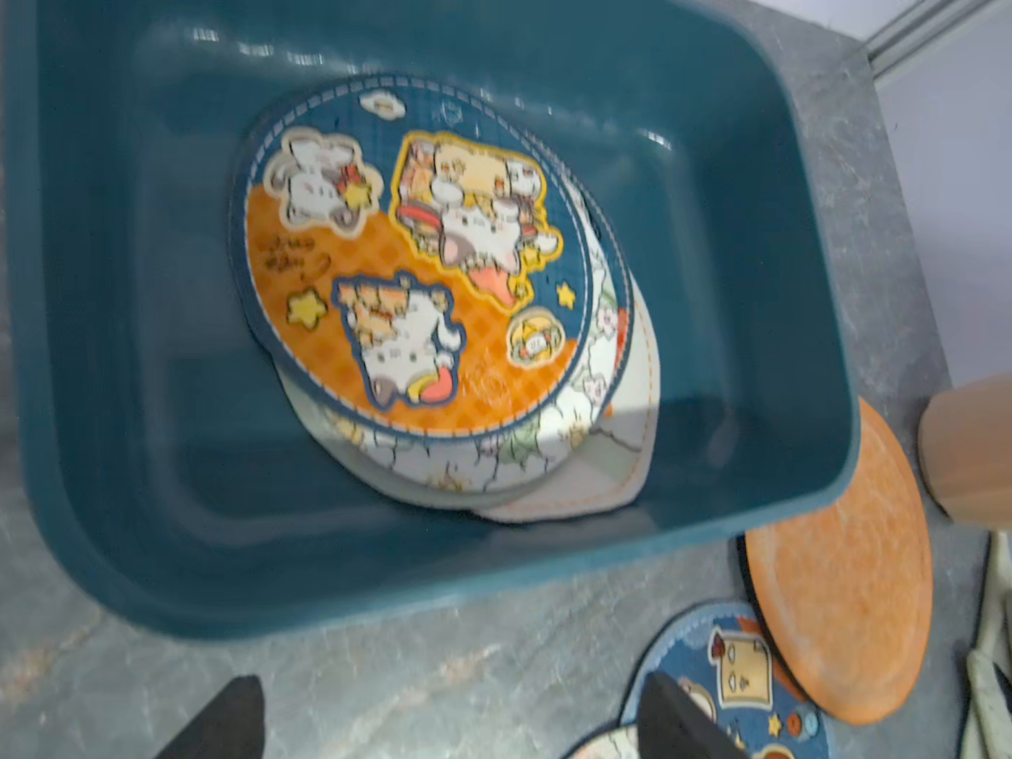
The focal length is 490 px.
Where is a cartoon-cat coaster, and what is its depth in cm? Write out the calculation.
Position in the image: (421, 276)
Edges: (231, 229), (598, 291)
Size in the image = √((598 - 231)² + (291 - 229)²) = 372 px
True size ≈ 18.4 cm
Depth = focal length × true size / size in the image = 490 × 18.4 / 372 = 24.2 cm
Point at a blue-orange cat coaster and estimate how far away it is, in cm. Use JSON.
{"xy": [715, 653], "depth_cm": 28.2}
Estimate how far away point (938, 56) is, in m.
0.44
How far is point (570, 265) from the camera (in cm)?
26.0
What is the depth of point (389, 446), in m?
0.22
